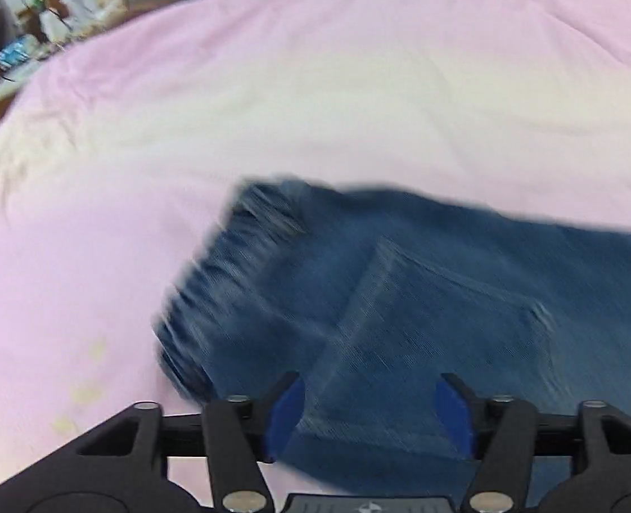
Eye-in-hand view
- what is distance of the spot at (x=175, y=277) to the camera
- Approximately 29.0 centimetres.
- For this image, is the spot at (x=566, y=44) less than 93 centimetres away from the camera? (yes/no)
- Yes.
- i need the depth for the spot at (x=170, y=217)
- About 33.1 centimetres.
- which is nearer, the spot at (x=475, y=95) or the spot at (x=621, y=228)
- Going with the spot at (x=621, y=228).
- closer to camera: the spot at (x=246, y=68) or the spot at (x=303, y=120)?
- The spot at (x=303, y=120) is closer to the camera.
